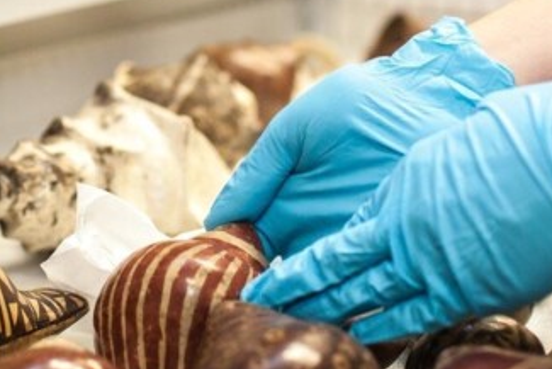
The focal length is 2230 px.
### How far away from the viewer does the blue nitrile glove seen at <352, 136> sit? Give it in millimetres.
Approximately 1126 mm

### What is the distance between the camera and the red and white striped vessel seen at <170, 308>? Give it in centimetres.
Approximately 100.7 cm

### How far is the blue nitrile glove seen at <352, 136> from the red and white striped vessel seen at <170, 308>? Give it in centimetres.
Approximately 16.6 cm

